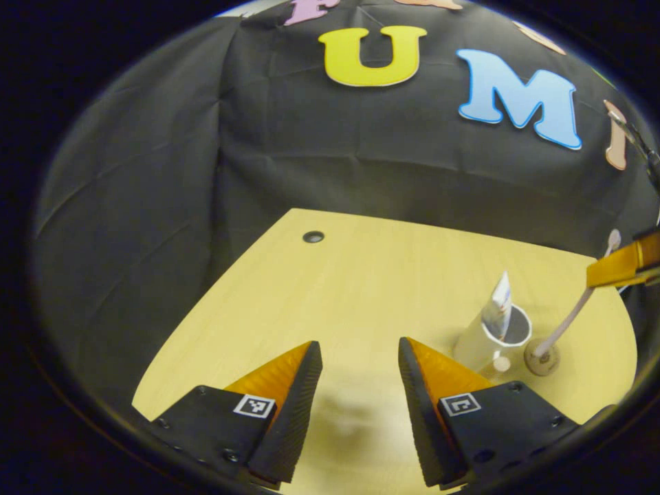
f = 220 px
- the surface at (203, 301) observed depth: 16.2 inches
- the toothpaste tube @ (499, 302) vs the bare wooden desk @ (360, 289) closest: the toothpaste tube
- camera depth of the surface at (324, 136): 26.2 inches
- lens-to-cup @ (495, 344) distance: 7.1 inches
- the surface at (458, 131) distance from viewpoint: 18.7 inches
